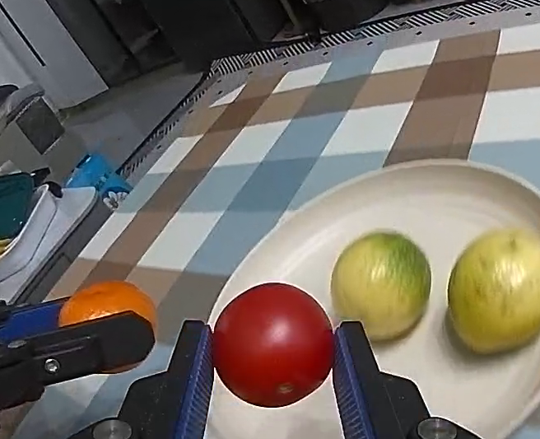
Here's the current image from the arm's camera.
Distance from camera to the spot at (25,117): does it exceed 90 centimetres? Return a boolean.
true
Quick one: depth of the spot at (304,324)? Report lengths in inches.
4.7 inches
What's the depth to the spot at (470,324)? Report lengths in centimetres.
19.2 centimetres
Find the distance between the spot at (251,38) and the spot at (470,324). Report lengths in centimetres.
220.2 centimetres
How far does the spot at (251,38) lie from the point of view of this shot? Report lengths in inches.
86.9 inches
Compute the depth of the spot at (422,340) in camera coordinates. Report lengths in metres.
0.232 metres
